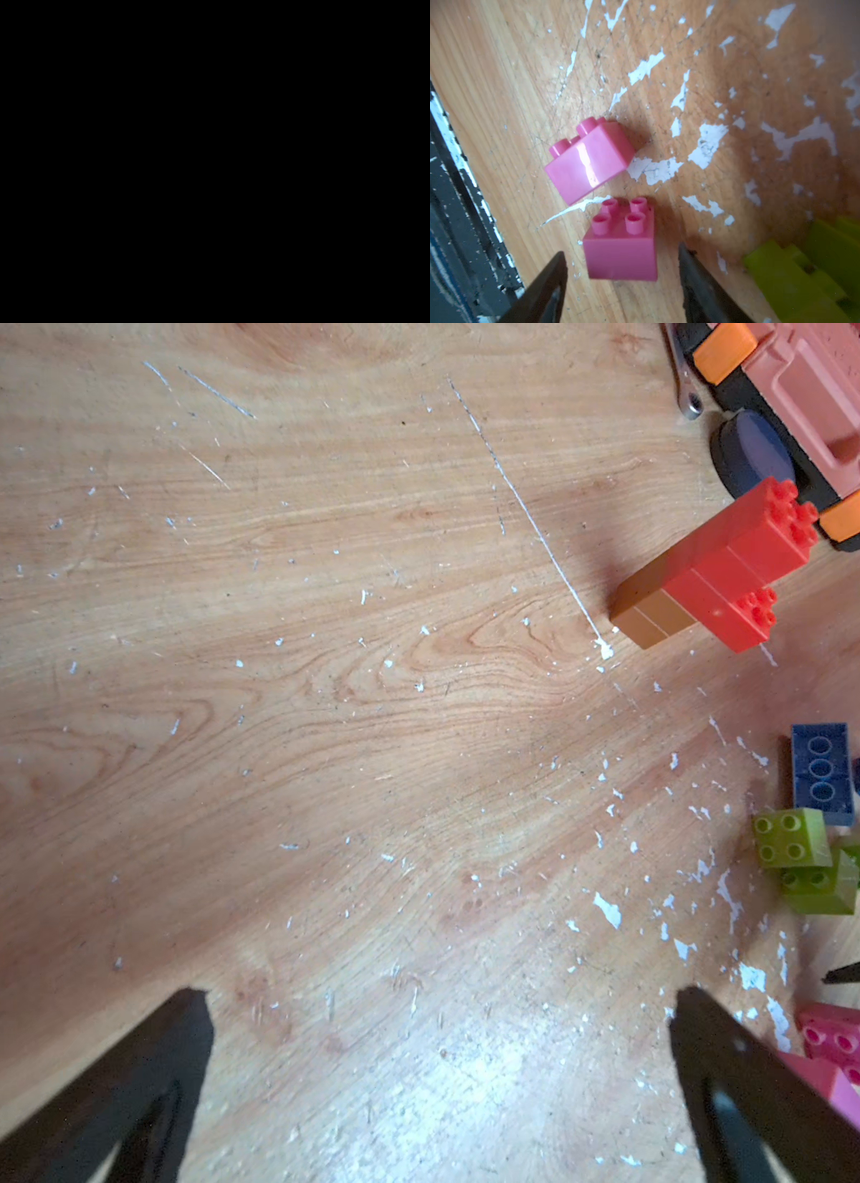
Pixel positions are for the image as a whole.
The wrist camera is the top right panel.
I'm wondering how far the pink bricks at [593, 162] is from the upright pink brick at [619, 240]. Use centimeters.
Around 3.4 cm, point to point.
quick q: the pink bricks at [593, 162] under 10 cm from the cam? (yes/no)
yes
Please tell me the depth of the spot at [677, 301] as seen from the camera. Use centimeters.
The depth is 12.0 cm.
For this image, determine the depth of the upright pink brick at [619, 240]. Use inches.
Roughly 3.1 in.
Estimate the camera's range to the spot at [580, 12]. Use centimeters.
The spot at [580, 12] sits about 8.7 cm away.
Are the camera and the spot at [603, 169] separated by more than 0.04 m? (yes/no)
yes
